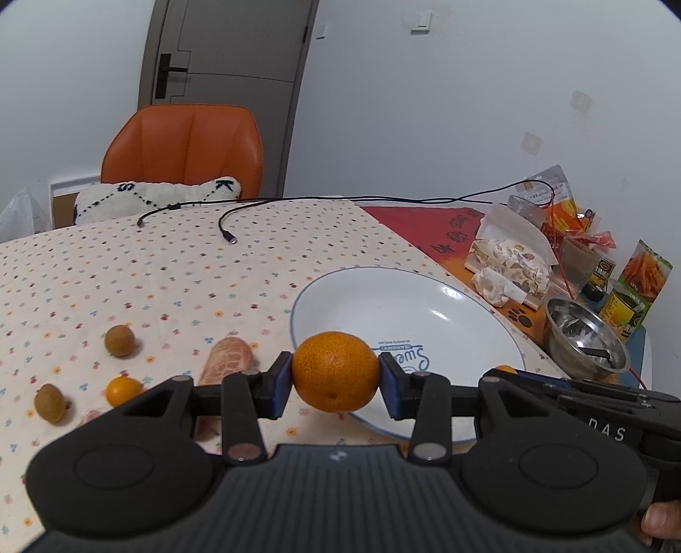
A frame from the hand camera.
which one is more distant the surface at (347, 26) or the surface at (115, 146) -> the surface at (347, 26)
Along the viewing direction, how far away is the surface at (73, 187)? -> 1091 mm
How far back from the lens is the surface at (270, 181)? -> 1797 mm
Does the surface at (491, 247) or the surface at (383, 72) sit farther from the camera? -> the surface at (383, 72)
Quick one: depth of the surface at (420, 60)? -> 907 mm
